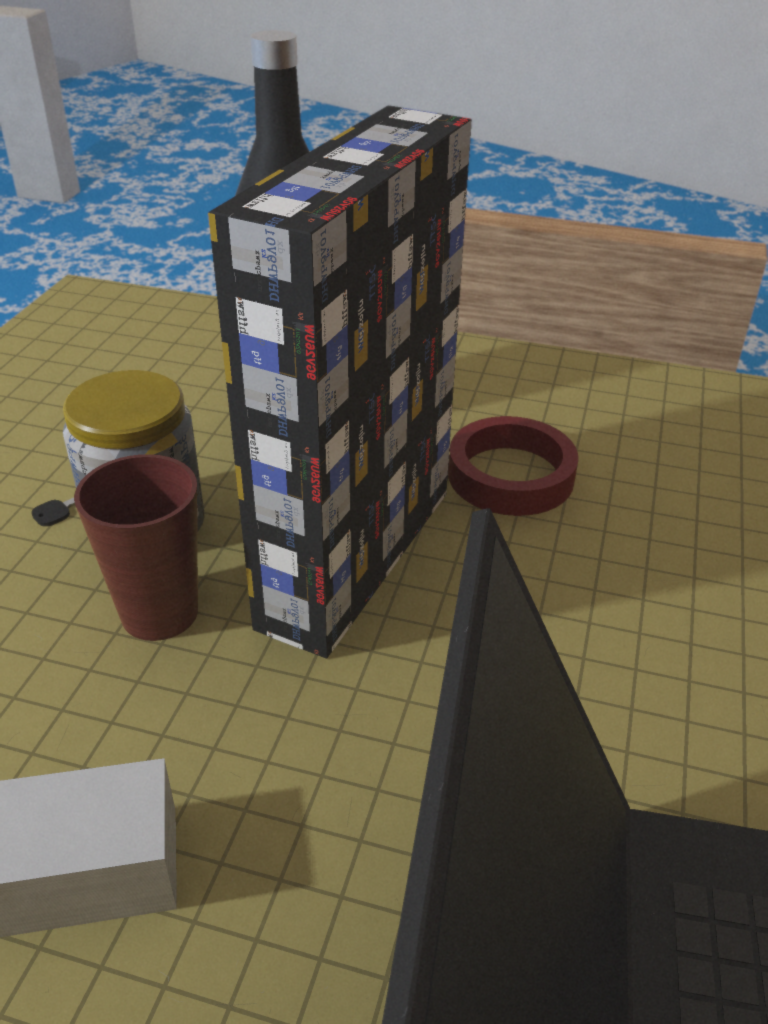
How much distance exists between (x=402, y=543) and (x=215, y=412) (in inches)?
9.56

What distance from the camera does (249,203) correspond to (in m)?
0.451

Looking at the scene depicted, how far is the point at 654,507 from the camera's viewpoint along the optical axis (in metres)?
0.726

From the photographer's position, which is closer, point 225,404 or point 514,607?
point 514,607

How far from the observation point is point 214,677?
58.9 centimetres

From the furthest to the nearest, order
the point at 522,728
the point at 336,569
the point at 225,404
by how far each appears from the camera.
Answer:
the point at 225,404 > the point at 336,569 > the point at 522,728

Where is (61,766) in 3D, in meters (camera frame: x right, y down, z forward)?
(-0.182, 0.144, 0.537)

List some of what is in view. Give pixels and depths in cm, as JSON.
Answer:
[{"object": "cup", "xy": [147, 551], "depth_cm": 55.5}, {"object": "key", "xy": [52, 512], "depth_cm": 70.7}]

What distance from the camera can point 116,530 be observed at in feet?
1.774

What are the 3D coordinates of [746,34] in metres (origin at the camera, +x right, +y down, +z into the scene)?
(1.027, -1.352, 2.695)

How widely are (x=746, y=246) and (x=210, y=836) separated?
1586 mm

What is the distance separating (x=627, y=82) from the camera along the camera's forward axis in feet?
9.707

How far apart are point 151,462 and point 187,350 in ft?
1.098

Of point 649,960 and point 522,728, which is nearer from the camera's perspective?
point 522,728

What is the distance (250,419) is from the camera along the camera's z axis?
50.9 cm

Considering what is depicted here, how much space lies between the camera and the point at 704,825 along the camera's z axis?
49.9cm

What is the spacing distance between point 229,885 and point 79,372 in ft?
1.765

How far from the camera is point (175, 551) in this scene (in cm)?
56.7
